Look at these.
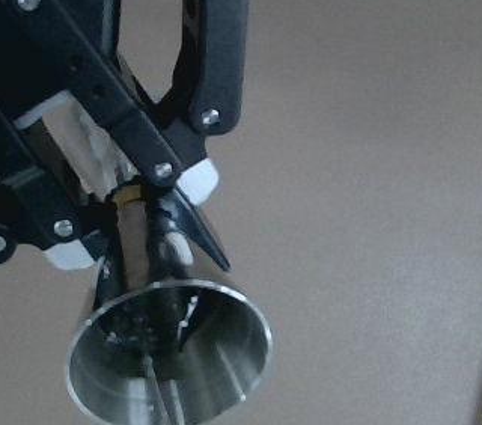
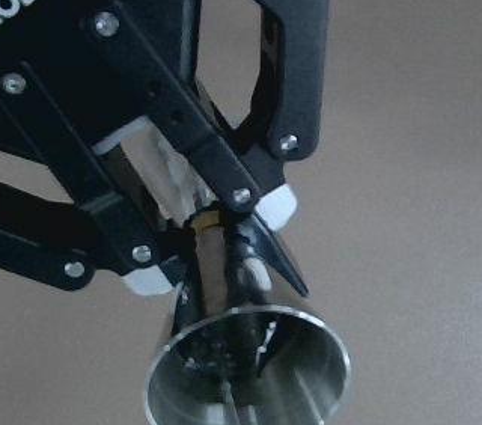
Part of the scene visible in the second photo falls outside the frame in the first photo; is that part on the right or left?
left
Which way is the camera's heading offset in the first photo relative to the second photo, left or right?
right
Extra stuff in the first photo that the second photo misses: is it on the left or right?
right
